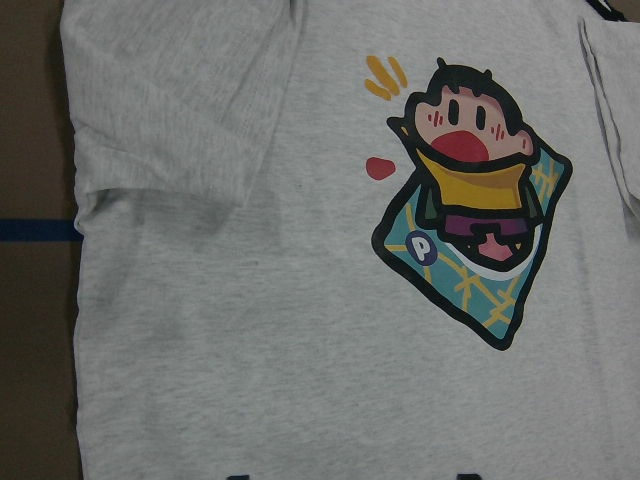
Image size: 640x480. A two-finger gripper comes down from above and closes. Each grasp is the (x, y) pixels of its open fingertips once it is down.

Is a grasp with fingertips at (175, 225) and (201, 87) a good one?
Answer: Yes

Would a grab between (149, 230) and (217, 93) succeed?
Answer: Yes

